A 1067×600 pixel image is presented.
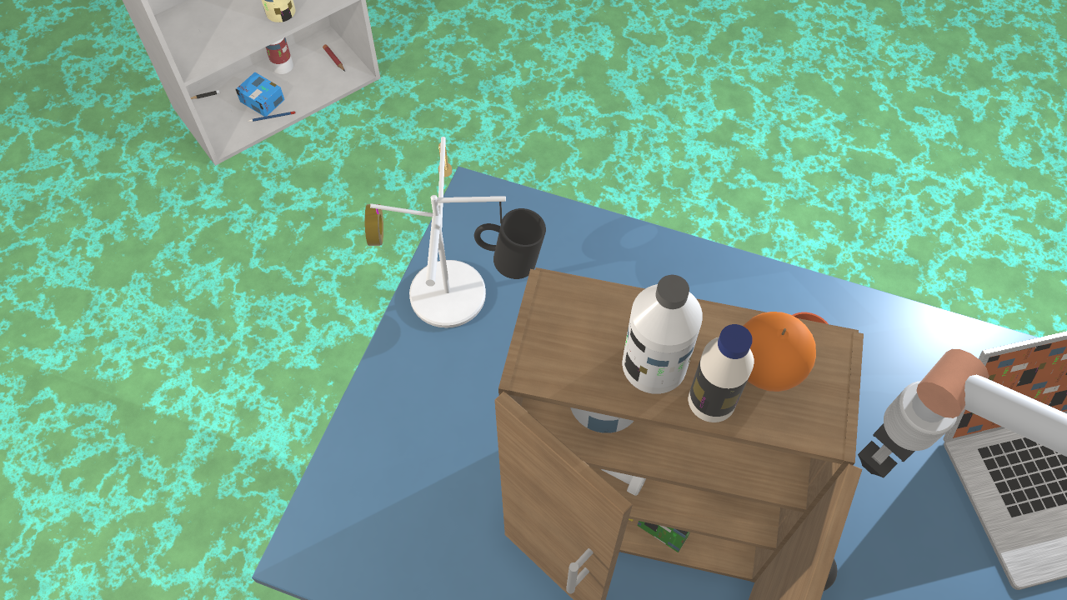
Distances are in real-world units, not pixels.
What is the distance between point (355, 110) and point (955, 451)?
1.832 m

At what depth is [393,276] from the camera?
8.057 ft

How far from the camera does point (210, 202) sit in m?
2.566

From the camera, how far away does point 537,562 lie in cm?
141.2

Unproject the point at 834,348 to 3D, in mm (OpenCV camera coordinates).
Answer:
(325, 53, 1060)

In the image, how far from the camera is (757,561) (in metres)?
1.396

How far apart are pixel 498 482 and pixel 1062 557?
0.830 m

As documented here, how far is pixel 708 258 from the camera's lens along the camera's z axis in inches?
66.74

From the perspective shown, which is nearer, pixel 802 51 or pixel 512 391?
pixel 512 391

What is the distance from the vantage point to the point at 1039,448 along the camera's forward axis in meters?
1.510

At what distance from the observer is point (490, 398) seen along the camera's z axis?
156.2 centimetres

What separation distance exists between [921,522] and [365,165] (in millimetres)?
1701

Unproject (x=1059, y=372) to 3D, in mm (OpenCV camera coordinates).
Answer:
(771, 107, 1442)

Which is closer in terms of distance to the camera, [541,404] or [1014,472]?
[541,404]

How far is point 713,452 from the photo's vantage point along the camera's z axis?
3.837 feet

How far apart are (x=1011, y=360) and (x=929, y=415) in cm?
31.8

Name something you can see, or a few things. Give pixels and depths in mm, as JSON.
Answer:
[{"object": "bottle", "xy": [661, 335], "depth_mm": 933}, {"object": "mug", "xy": [520, 232], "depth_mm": 1544}]

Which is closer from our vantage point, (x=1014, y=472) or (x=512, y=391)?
(x=512, y=391)
